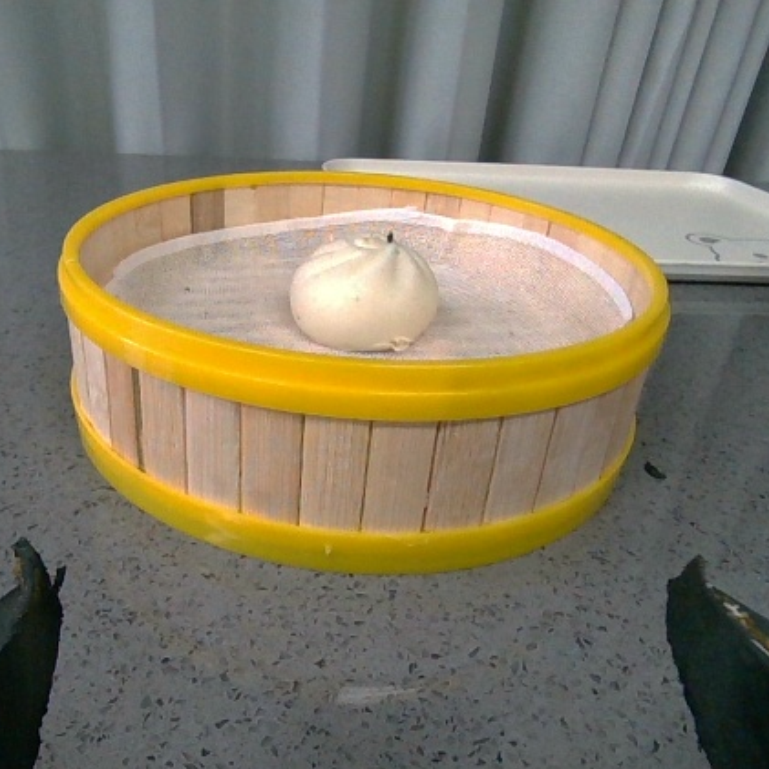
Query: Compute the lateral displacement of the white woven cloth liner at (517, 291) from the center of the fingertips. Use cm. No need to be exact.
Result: 9 centimeters right to line up with the white woven cloth liner at (517, 291).
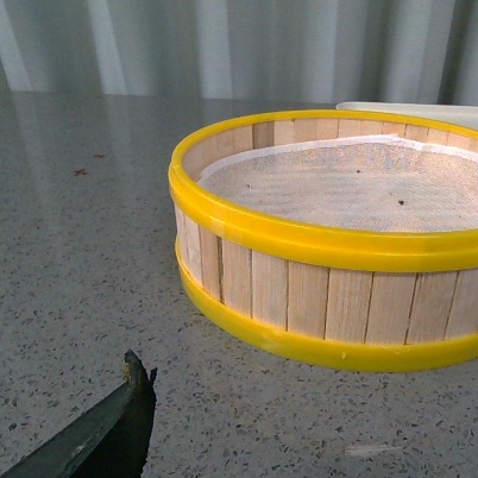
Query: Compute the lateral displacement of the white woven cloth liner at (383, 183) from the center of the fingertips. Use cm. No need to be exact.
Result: 5 centimeters right to line up with the white woven cloth liner at (383, 183).
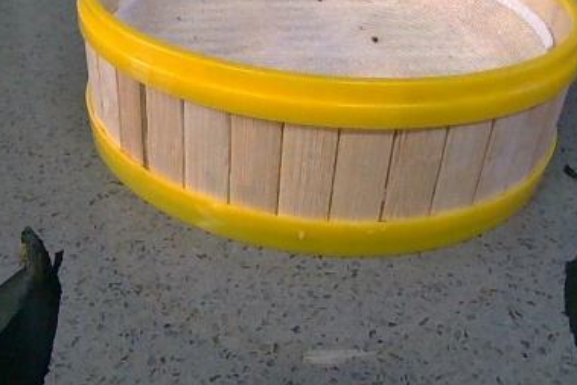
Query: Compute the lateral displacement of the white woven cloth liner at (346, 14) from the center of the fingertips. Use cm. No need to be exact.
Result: 4 centimeters right to line up with the white woven cloth liner at (346, 14).
